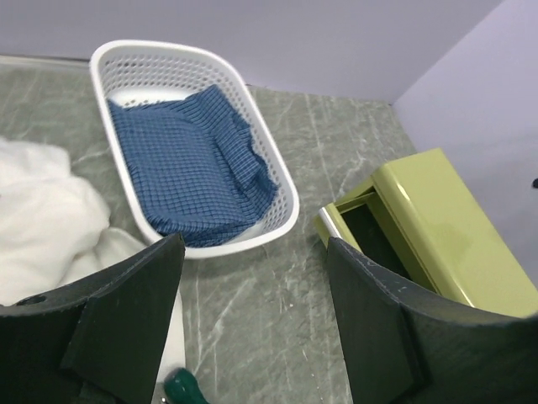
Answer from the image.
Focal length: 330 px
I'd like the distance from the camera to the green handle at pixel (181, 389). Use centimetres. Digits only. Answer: 36.0
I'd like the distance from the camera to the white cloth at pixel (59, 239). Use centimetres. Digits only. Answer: 34.9
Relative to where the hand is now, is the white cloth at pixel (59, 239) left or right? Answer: left
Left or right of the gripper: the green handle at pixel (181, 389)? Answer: left
